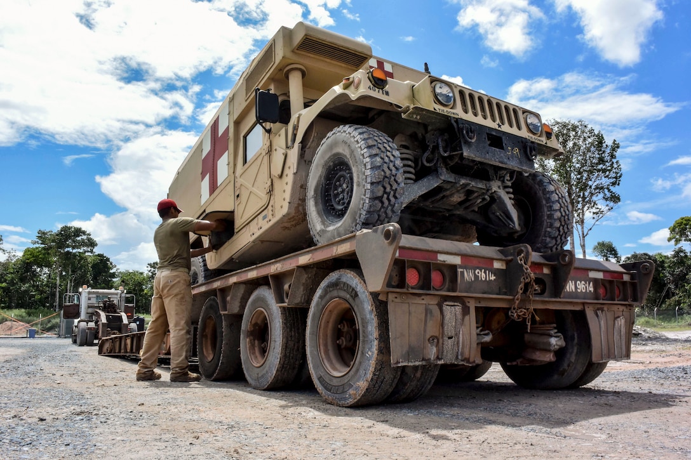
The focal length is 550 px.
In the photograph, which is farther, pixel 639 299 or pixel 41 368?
pixel 41 368

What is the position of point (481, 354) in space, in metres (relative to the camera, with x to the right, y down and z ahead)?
(1.44, 1.32, 5.78)

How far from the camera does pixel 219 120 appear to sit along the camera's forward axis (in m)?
8.09

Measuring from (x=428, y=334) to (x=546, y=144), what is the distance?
96.4 inches

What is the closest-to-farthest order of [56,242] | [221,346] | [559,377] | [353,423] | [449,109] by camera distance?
[353,423], [449,109], [559,377], [221,346], [56,242]

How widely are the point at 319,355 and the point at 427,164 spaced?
190 centimetres

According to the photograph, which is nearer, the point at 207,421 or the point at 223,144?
the point at 207,421

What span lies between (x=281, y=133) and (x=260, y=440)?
3.51 m

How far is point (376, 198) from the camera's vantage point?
4277mm

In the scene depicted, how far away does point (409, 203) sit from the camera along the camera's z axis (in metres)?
5.04

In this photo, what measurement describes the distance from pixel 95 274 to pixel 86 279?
309 centimetres

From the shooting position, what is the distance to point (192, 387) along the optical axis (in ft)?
19.4

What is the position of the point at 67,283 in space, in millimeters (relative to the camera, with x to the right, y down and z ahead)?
(-24909, 4782, 49062)

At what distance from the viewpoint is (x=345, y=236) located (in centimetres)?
424

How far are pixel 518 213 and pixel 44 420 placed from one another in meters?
4.53

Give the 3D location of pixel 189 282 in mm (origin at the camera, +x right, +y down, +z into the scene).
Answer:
(-1993, 666, 6996)

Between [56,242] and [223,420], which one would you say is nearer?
[223,420]

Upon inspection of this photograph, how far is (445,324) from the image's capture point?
400 cm

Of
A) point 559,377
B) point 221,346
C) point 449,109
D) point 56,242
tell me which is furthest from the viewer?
point 56,242

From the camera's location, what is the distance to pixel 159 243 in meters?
6.93

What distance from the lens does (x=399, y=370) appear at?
4184 mm

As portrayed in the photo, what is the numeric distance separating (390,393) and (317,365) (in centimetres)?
72

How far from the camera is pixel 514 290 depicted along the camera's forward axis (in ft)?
14.5
